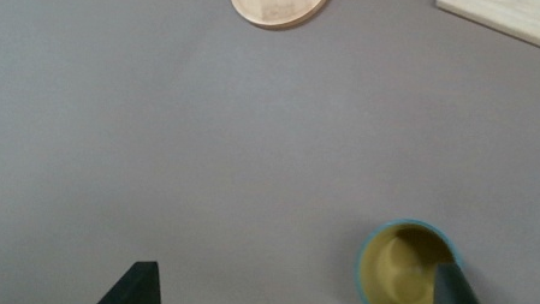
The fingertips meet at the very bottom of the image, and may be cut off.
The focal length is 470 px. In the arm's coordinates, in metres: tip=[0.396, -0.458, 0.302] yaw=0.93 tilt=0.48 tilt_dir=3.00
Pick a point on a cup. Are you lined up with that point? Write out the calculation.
Cup: at (404, 272)
Spot straight below the gripper: (393, 279)
Offset right in the picture ≈ 0.010 m
Offset up in the picture ≈ 0.006 m
Picture right, in the arm's axes = (cos(yaw), sin(yaw)) = (cos(0.93), sin(0.93)) = (0.598, 0.802)
Picture up, in the arm's axes = (-sin(yaw), cos(yaw)) = (-0.802, 0.598)
Move = offset right × picture right + offset up × picture up = 0.010 × (0.598, 0.802) + 0.006 × (-0.802, 0.598) = (0.001, 0.012) m
Target = tip + move = (0.396, -0.458) + (0.001, 0.012) = (0.397, -0.446) m
Length of the move = √(0.001² + 0.012²) = 0.012 m
Lined up (within 0.02 m)? 0.012 < 0.02, so yes
